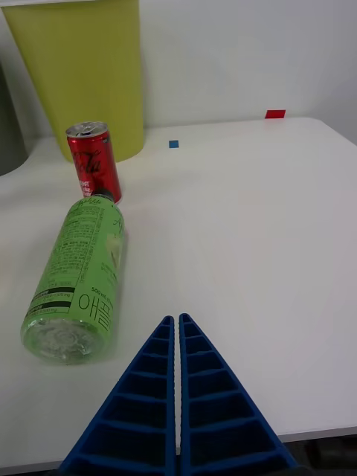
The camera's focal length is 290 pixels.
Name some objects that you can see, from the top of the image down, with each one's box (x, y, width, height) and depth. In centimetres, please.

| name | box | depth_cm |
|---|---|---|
| yellow-green bin | [2, 0, 141, 161] | 40.3 |
| red soda can | [65, 122, 56, 81] | 34.5 |
| green plastic bottle | [21, 196, 103, 168] | 19.5 |

